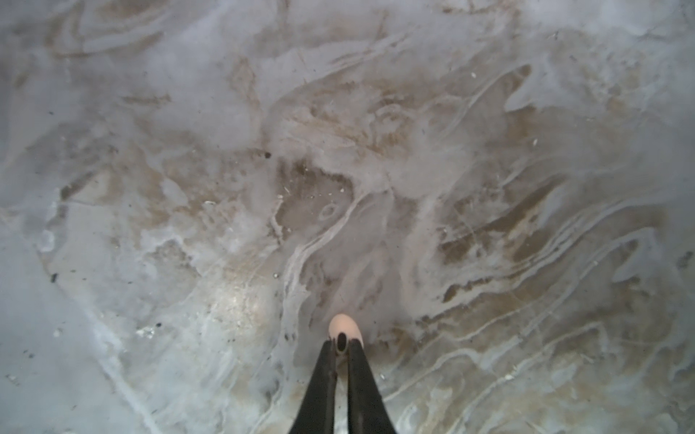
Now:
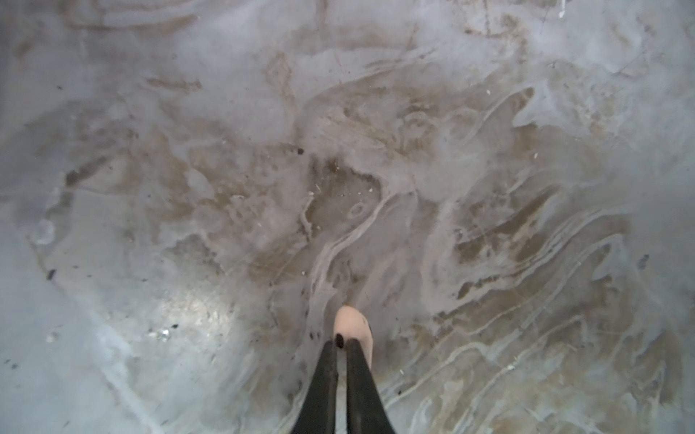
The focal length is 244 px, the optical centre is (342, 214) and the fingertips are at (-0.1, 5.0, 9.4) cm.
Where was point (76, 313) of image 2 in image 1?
[75, 311]
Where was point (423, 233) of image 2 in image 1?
[401, 232]
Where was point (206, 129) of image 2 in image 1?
[177, 140]
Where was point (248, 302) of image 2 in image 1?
[223, 303]
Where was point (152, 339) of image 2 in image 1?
[139, 336]
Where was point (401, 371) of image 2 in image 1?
[382, 375]
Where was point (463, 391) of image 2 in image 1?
[453, 400]
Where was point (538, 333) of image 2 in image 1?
[542, 341]
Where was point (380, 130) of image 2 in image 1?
[350, 127]
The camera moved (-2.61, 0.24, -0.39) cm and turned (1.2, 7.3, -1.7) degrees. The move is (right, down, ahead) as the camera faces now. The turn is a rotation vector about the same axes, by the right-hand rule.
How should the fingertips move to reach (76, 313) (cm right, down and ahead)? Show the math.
In image 1: (75, 311)
Lens distortion: small
Corrected for the turn = (75, 311) rotated by (-1.2, -7.3, 1.7) degrees = (-12, 325)
Parallax in x = -12 - 76 = -88 px
Pixels from centre = -12 - 342 = -354 px
Depth = (focal length * move right - pixels from centre * move ahead) / parallax = (244 * (-2.61) - (-354) * (-0.39)) / (-88) = (-636.84 - 138.06) / (-88) = -774.9 / (-88) = 8.8 cm
Right of the camera ~ -9.7 cm
Down from the camera ~ 3.3 cm
Offset = (right, down, depth) - fingertips = (-9.7, 3.3, 8.8) - (-0.1, 5.0, 9.4) = (-9.6, -1.7, -0.6) cm
If I closed now, would that point be between the fingertips? no
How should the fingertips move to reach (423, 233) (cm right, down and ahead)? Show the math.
In image 1: (401, 232)
Lens distortion: small
Corrected for the turn = (401, 232) rotated by (-1.2, -7.3, 1.7) degrees = (368, 238)
Parallax in x = 368 - 423 = -55 px
Pixels from centre = 368 - 342 = 26 px
Depth = (focal length * move right - pixels from centre * move ahead) / parallax = (244 * (-2.61) - 26 * (-0.39)) / (-55) = (-636.84 - (-10.14)) / (-55) = -626.7 / (-55) = 11.4 cm
Right of the camera = (x - centre x) * depth / focal length = (423 - 342) * 11.4 / 244 = 3.8 cm
Down from the camera = (y - centre y) * depth / focal length = (233 - 214) * 11.4 / 244 = 0.9 cm
Offset = (right, down, depth) - fingertips = (3.8, 0.9, 11.4) - (-0.1, 5.0, 9.4) = (3.9, -4.1, 2.0) cm
If I closed now, would that point be between the fingertips? no
